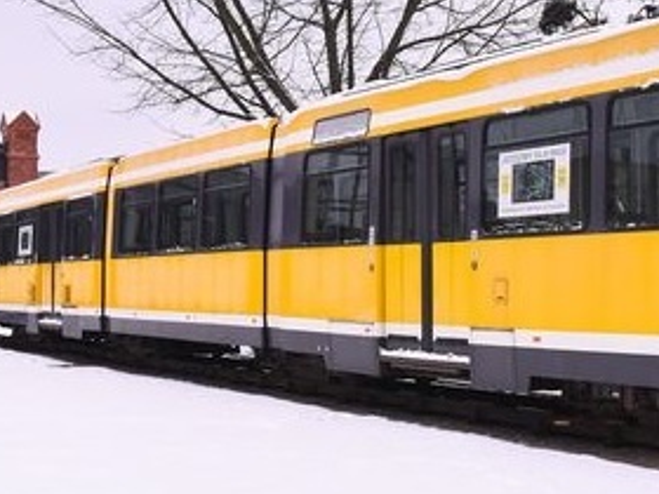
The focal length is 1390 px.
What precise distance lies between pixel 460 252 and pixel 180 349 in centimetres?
1005

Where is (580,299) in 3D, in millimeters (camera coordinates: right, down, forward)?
(2017, 428, 11093)

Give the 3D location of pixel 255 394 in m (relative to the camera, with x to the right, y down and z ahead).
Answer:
(-0.89, 1.78, 17.13)

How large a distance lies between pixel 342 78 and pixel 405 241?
12898mm

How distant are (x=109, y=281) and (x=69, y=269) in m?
2.59

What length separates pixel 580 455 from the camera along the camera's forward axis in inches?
433

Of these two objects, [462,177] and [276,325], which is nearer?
[462,177]

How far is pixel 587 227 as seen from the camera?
11.0 metres

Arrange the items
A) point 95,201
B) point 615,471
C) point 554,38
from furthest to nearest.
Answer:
1. point 95,201
2. point 554,38
3. point 615,471

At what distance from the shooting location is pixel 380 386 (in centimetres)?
1544

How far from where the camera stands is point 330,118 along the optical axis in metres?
15.4

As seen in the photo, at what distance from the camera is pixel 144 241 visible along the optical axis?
69.0 ft

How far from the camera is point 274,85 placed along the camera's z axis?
85.3 feet

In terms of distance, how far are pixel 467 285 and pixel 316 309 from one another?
304 cm

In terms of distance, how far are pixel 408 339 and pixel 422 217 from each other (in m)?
1.22

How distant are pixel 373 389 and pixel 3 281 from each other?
54.0ft

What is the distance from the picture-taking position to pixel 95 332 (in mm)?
24240

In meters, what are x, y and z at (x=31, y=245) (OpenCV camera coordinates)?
(-5.79, -0.04, 27.64)

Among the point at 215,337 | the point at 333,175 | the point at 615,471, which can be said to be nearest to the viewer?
the point at 615,471

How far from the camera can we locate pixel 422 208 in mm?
13378

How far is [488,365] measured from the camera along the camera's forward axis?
12290mm

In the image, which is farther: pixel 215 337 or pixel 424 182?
pixel 215 337

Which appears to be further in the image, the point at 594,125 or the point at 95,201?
the point at 95,201
